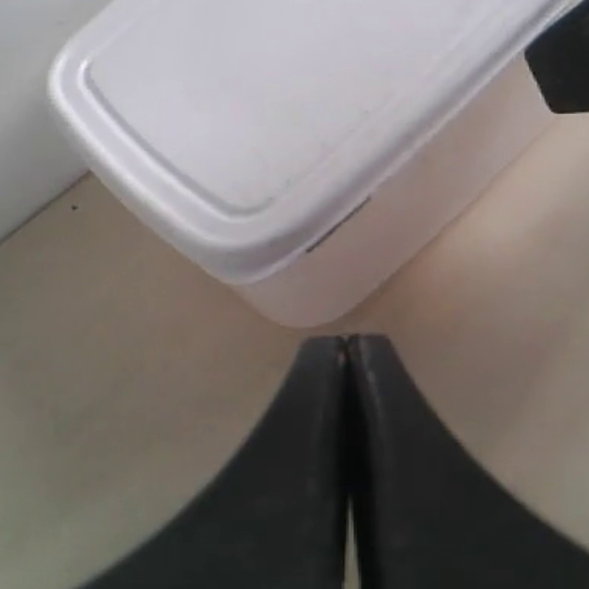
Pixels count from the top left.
end-effector offset to the white container @ 342,25 ... left 0.1 cm, up 3.8 cm and forward 13.0 cm
